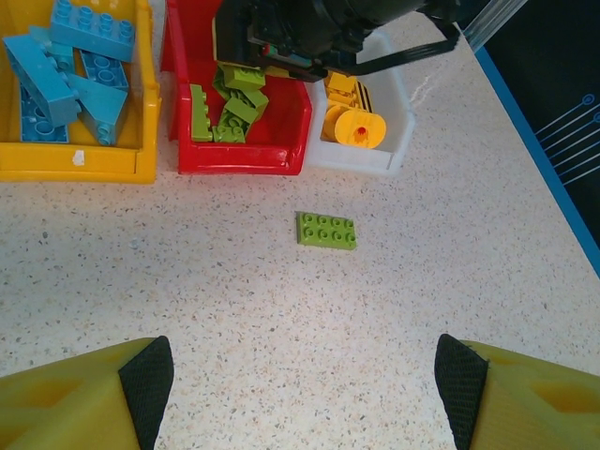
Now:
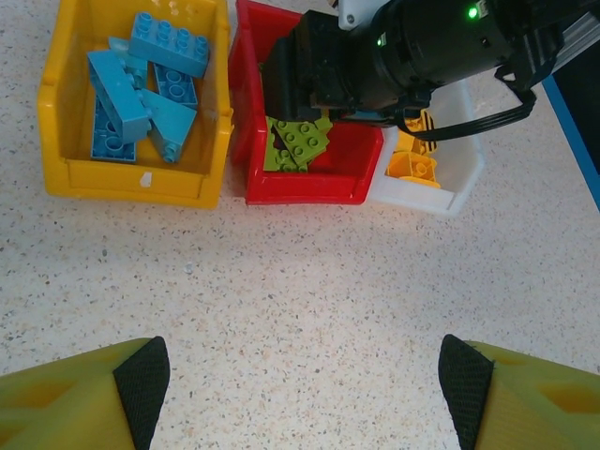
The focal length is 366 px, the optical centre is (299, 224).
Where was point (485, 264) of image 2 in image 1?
[431, 220]
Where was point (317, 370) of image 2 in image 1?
[272, 329]
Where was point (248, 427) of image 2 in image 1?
[207, 388]
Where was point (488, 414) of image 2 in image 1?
on the gripper
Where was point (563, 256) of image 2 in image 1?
[506, 208]
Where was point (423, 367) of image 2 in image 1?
[377, 318]
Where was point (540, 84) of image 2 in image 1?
[472, 54]
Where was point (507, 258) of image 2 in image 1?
[452, 213]
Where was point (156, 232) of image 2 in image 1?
[97, 212]
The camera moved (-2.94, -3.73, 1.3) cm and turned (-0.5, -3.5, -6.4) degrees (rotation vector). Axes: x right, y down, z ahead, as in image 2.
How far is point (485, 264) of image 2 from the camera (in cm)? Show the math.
Match in image 1: (431, 220)
Lens distortion: small
Corrected for the turn = (431, 220) rotated by (0.5, 3.5, 6.4) degrees = (457, 233)
Disparity in y = 233 - 264 = -31 px
Pixels from centre = 233 - 224 = 9 px
Depth = (focal length · move down - pixels from centre · move ahead) / disparity = (366 · (-3.73) - 9 · 1.3) / (-31) = (-1365.18 - 11.7) / (-31) = -1376.88 / (-31) = 44.4 cm
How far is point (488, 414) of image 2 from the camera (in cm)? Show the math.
Match in image 1: it moves with the camera, so can't triangulate
Depth by eye ≈ 7.3 cm
